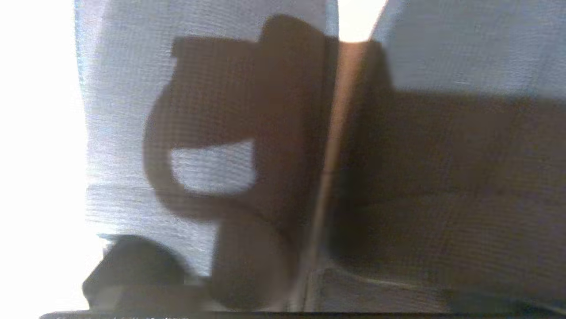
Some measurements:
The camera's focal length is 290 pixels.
<question>What's the range from the camera to the spot at (72,249)?</question>
<answer>It's roughly 4.9 in from the lens.</answer>
<question>Is the spot at (61,42) nearer than 2 in to the camera or not?</question>
<answer>no</answer>
<question>How far is the spot at (61,42) to the spot at (64,152)?</question>
<answer>Roughly 1.7 in.</answer>
<question>Let me know the depth of the spot at (60,97).</question>
<answer>Its depth is about 4.5 in.</answer>
<question>How far into the scene is the spot at (16,253), counting from the camera?</question>
<answer>About 4.8 in.</answer>
